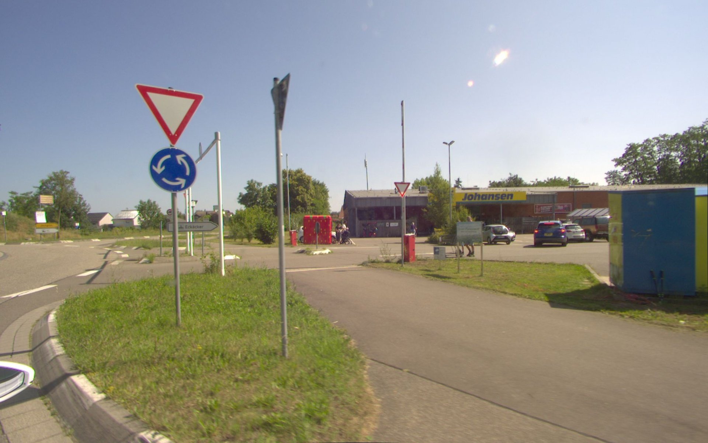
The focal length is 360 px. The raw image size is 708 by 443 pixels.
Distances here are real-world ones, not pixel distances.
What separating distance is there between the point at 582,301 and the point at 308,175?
6489cm

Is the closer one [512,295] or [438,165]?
[512,295]

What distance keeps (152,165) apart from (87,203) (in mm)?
64151

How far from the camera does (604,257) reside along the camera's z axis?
14923 mm

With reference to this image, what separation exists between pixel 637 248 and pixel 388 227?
35.1 m

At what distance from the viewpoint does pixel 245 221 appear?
3876 centimetres

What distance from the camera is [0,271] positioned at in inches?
438

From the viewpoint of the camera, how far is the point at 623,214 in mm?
7518

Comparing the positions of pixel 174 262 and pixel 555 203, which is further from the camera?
pixel 555 203

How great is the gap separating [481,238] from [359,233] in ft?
104

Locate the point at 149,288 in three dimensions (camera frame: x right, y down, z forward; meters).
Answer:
(-4.37, 1.24, 7.71)

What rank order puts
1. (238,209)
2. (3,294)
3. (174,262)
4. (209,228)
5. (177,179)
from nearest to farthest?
(177,179), (3,294), (174,262), (209,228), (238,209)

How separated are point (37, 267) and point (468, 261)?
50.0ft

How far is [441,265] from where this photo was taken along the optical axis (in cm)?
1291

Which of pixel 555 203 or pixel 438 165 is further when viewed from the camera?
pixel 555 203

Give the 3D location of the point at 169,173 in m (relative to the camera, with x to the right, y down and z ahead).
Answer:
(-2.48, -0.70, 4.86)

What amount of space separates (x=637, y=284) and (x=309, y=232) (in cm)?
2269

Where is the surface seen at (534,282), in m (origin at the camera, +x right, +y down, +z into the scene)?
(4.75, 1.38, 9.57)

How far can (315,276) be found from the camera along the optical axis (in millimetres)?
10816

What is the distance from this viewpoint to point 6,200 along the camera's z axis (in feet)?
184

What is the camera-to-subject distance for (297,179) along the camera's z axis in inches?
2716

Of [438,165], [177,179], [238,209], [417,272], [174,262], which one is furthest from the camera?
[238,209]

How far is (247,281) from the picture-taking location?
931 cm
